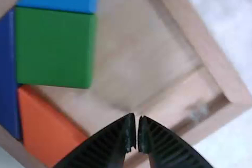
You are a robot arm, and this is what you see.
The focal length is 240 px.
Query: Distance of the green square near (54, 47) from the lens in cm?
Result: 11.1
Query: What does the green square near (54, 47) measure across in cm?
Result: 3.5
